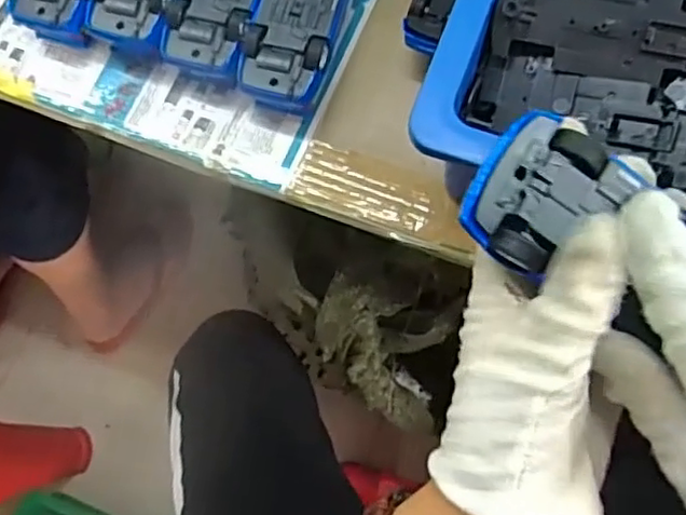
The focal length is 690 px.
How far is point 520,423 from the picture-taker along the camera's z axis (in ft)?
0.75

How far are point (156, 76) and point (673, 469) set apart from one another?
38.0cm

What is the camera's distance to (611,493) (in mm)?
384

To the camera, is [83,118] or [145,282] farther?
[145,282]

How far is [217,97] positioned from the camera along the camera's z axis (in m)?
0.45

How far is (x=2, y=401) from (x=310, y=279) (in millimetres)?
717

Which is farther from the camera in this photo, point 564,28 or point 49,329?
point 49,329

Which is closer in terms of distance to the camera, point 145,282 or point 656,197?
point 656,197

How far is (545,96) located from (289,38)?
6.36 inches

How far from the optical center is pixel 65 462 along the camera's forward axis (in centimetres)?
107.3

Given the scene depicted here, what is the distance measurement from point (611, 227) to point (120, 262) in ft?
3.42

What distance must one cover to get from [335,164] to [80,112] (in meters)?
0.17

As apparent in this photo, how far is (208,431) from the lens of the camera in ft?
2.09

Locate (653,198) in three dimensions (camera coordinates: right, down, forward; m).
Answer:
(0.107, -0.021, 0.230)

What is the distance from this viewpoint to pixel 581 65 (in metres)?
0.34

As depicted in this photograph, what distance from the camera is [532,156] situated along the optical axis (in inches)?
9.11

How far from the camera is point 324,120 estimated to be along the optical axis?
0.45m

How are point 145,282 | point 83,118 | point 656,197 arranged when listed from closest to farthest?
1. point 656,197
2. point 83,118
3. point 145,282

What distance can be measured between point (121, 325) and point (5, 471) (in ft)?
0.90

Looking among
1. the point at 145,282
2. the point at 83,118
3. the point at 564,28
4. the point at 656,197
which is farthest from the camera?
the point at 145,282

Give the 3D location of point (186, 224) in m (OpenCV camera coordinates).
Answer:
(-0.258, -0.058, 1.151)

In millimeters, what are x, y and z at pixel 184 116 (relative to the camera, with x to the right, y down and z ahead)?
(-102, -93, 450)

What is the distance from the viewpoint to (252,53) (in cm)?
41.2
